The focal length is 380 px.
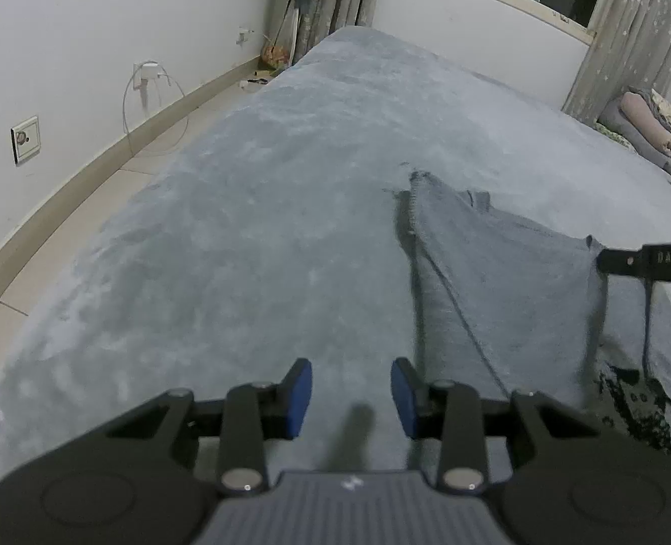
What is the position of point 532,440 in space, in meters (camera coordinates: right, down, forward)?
(0.041, 0.035, 0.065)

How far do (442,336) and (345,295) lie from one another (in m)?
0.063

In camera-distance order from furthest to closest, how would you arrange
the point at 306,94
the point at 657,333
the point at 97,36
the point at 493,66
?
1. the point at 493,66
2. the point at 97,36
3. the point at 306,94
4. the point at 657,333

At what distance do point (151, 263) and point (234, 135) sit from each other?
0.617 ft

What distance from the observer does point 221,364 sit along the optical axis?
173 mm

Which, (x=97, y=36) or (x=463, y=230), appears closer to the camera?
(x=463, y=230)

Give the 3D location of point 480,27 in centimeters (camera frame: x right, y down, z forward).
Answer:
(89.0, -153.9, 184.1)

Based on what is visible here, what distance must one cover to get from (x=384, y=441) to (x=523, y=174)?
46.8cm

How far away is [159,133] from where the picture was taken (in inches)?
48.20

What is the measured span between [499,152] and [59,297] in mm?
580

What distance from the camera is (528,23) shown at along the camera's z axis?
1.748 m

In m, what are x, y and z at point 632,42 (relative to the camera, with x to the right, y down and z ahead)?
(1.903, -1.508, 1.484)

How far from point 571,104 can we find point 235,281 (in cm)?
262.8

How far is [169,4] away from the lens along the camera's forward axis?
3.107 feet

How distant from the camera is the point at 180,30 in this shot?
1093 millimetres

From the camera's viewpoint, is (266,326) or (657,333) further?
(657,333)

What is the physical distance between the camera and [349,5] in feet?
5.885

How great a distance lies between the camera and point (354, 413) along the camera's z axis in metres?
0.171

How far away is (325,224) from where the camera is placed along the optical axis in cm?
27.1

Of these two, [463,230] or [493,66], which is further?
[493,66]

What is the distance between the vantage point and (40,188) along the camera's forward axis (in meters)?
0.711

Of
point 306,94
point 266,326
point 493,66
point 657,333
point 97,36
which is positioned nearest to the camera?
point 266,326

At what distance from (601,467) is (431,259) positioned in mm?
213
